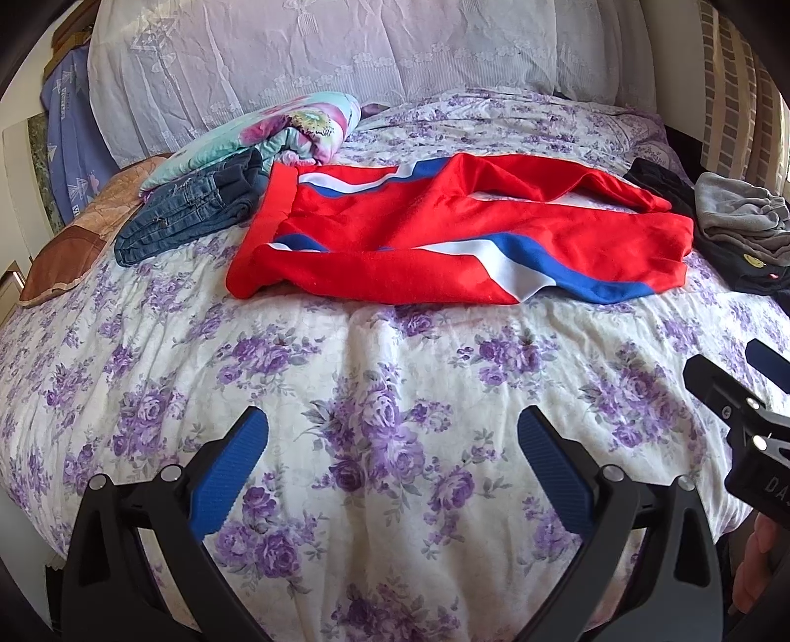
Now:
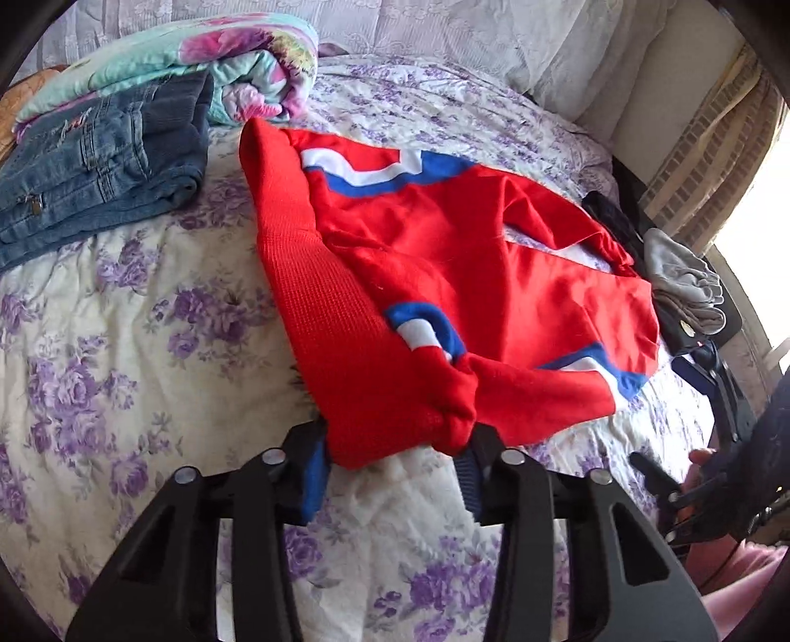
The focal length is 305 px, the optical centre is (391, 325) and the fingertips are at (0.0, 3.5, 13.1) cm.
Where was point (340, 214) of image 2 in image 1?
[308, 202]
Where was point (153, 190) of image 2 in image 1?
[226, 213]
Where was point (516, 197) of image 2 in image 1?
[479, 168]
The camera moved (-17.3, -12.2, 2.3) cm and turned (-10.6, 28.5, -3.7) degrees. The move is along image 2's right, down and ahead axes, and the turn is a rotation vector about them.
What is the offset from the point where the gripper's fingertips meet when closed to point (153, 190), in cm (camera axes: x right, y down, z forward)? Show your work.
Match in image 1: (226, 213)
Lens distortion: too large to triangulate
Depth ≈ 14.0 cm
Right of the camera ≈ -15.8 cm
Down from the camera ≈ -8.9 cm
Offset = (right, down, depth) - fingertips = (-15.8, -8.9, 14.0) - (0.0, 3.5, 13.1) = (-15.8, -12.4, 0.9) cm
Would closing now pinch that exact spot? no
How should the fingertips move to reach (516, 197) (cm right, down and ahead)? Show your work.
Match in image 1: (479, 168)
Lens distortion: noticeable, but triangulation still works here
Corrected for the turn = (479, 168) rotated by (10.6, -28.5, 3.7) degrees = (338, 95)
Parallax in x = 338 - 516 = -178 px
Pixels from centre = 338 - 391 = -53 px
Depth = (focal length · move right - pixels from centre · move ahead) / parallax = (305 · (-17.3) - (-53) · 2.3) / (-178) = (-5276.5 - (-121.9)) / (-178) = -5154.6 / (-178) = 29.0 cm
Right of the camera ≈ 13.5 cm
Down from the camera ≈ -13.9 cm
Offset = (right, down, depth) - fingertips = (13.5, -13.9, 29.0) - (0.0, 3.5, 13.1) = (13.5, -17.4, 15.9) cm
Would closing now pinch that exact spot? no
